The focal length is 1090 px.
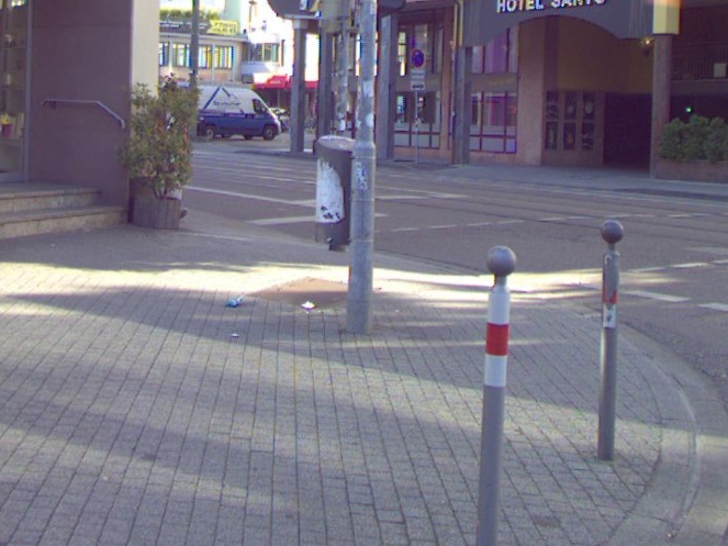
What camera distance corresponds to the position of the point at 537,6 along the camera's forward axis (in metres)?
30.9

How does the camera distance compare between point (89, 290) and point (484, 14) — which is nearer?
point (89, 290)

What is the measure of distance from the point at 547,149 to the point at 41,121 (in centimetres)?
2510

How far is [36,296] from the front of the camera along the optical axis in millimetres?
7238

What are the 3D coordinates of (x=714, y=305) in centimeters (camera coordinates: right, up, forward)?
(268, -21, 913)

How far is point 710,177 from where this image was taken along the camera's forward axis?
2724cm

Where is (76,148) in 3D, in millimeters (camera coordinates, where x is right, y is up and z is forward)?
(-3133, 1275, 11541)

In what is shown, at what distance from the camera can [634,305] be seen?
9.08 m

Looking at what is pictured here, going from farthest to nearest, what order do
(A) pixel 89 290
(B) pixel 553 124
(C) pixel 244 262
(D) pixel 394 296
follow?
(B) pixel 553 124
(C) pixel 244 262
(D) pixel 394 296
(A) pixel 89 290

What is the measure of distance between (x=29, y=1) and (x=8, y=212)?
2932 mm

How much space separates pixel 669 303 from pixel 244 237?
4073 mm

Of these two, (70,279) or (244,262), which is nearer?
(70,279)

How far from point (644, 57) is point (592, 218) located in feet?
72.9

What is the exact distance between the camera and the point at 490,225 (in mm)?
14964

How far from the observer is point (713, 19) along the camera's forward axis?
127ft

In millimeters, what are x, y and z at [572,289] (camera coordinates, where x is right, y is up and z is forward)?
(1736, -106, 9793)

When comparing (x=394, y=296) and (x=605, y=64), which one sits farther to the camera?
(x=605, y=64)

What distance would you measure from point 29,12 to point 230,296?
5.36 metres

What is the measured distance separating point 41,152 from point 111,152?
951 millimetres

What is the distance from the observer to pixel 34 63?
11.6 metres

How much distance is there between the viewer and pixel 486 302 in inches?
343

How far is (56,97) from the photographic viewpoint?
453 inches

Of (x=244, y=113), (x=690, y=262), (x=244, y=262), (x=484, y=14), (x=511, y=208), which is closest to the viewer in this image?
(x=244, y=262)
